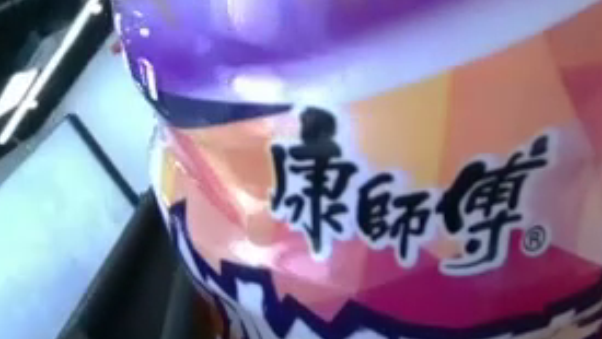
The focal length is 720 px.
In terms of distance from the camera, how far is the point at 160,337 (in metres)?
0.089

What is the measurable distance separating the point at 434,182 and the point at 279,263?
1.8cm

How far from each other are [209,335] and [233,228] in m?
0.023

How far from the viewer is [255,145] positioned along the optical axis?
0.225 ft

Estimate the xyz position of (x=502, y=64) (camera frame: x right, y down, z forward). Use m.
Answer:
(0.017, -0.009, 0.061)

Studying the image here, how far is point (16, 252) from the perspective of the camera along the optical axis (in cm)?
70.8

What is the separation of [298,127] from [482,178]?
0.70 inches

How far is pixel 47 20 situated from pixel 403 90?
202.40 inches

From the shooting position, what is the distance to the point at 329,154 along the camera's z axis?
2.61 inches

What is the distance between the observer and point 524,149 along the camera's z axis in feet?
0.214

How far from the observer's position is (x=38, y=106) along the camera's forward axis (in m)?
5.102

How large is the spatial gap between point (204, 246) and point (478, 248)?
0.029 metres

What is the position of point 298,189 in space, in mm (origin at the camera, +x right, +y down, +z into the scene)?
(0, 2, 69)

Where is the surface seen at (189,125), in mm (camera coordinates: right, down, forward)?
(-11, -4, 71)

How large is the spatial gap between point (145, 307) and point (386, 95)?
0.156 ft

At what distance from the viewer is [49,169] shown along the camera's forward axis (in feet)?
2.199

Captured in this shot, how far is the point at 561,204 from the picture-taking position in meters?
0.069

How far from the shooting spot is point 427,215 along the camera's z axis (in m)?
0.068
